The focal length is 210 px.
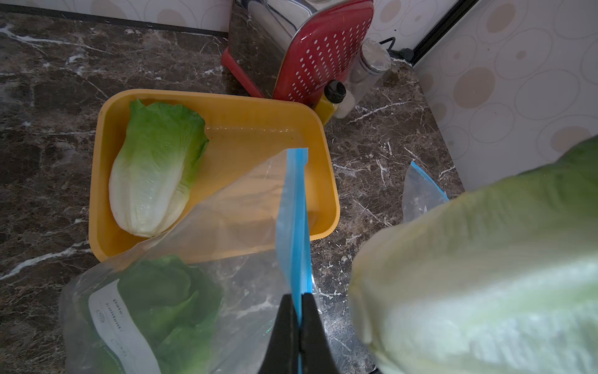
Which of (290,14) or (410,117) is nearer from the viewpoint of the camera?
(290,14)

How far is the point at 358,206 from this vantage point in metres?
0.477

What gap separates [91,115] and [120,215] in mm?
205

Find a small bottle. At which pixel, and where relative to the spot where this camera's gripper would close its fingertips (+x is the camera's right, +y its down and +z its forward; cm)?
[333, 97], offset (7.2, -21.3, 31.2)

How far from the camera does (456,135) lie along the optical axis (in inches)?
26.97

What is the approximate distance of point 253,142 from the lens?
0.429 meters

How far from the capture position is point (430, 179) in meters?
0.574

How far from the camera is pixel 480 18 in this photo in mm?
596

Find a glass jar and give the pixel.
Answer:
[372, 64]

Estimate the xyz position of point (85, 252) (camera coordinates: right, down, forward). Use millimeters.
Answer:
(-300, 88, 297)

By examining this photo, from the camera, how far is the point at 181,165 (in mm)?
294

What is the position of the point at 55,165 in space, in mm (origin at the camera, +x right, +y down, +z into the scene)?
(-363, -30, 314)

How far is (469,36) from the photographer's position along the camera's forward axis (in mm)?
621

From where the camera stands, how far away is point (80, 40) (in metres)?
0.378

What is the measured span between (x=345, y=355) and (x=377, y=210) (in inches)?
10.95

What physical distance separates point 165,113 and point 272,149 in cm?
19.9

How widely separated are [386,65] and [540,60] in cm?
43.2

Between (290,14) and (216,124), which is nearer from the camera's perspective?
(290,14)

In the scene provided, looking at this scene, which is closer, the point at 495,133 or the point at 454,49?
the point at 495,133
